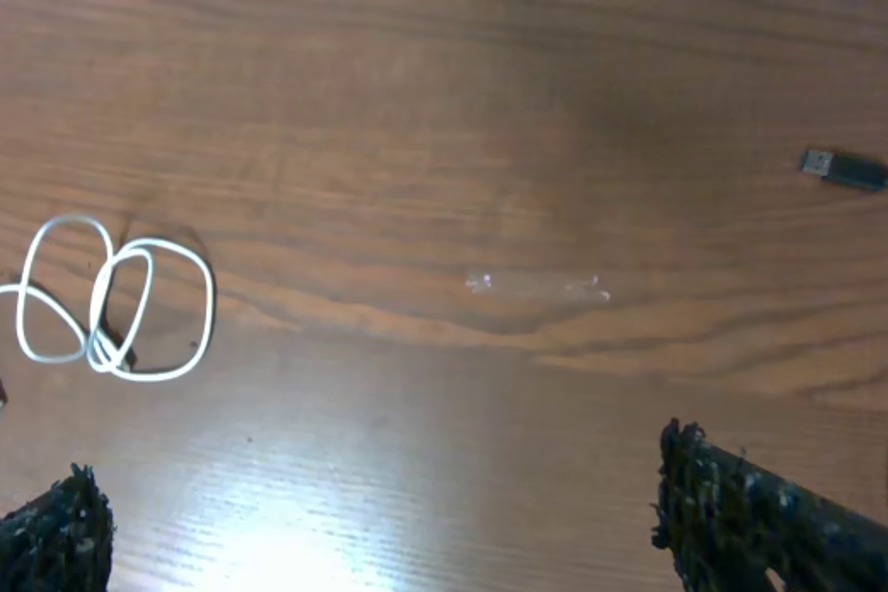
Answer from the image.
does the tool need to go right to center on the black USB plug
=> yes
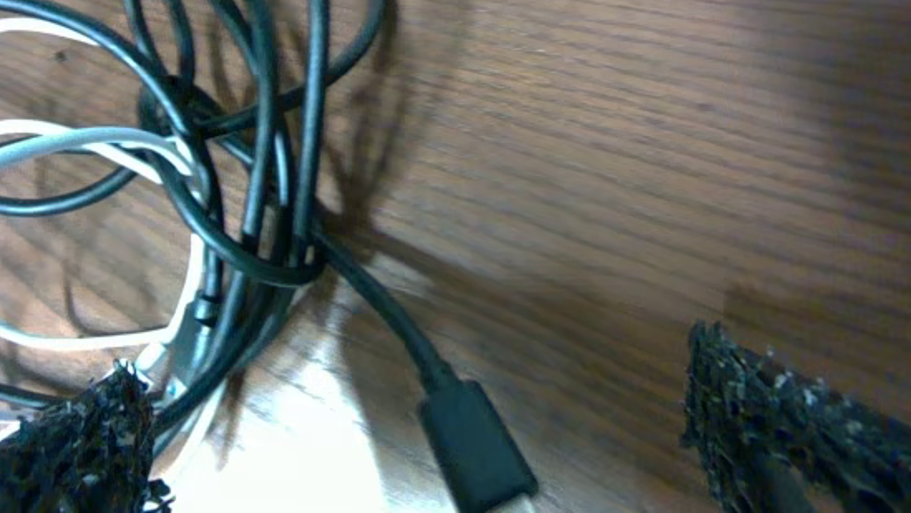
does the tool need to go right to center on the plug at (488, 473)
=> yes
